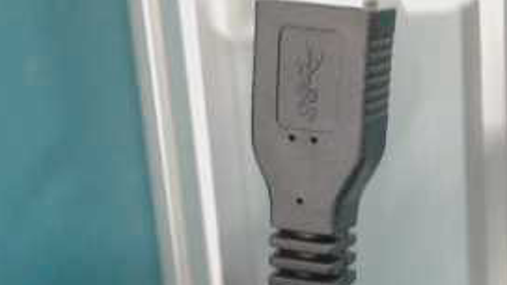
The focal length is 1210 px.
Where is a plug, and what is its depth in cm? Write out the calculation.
Position in the image: (323, 56)
Opposite edges: (255, 144), (383, 153)
Apparent size = sqrt((383 - 255)**2 + (153 - 144)**2) = 128 px
Actual size ~ 1.6 cm
Depth = focal length * actual size / apparent size = 1210 * 1.6 / 128 = 15.1 cm
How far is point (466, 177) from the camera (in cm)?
18.7
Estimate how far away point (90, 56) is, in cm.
18.1
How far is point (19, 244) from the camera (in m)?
0.186
